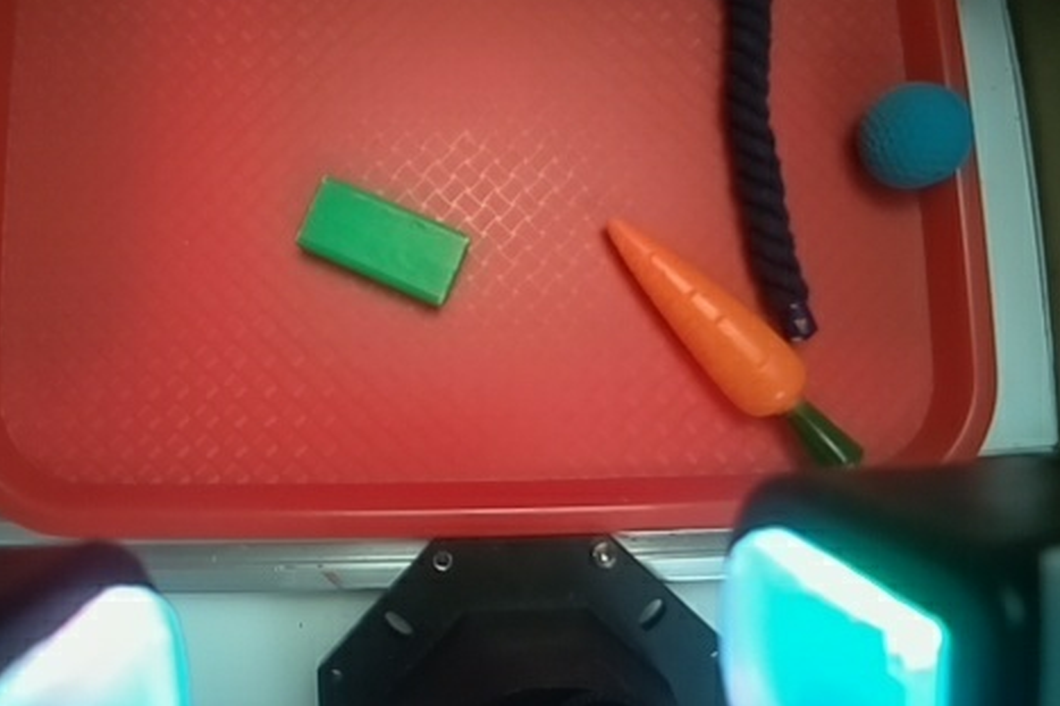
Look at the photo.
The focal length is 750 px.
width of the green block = 3.0 centimetres
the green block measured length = 6.1 centimetres
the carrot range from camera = 28.5 centimetres
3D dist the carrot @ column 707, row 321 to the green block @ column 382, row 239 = 12.8 centimetres
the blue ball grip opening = 4.2 centimetres
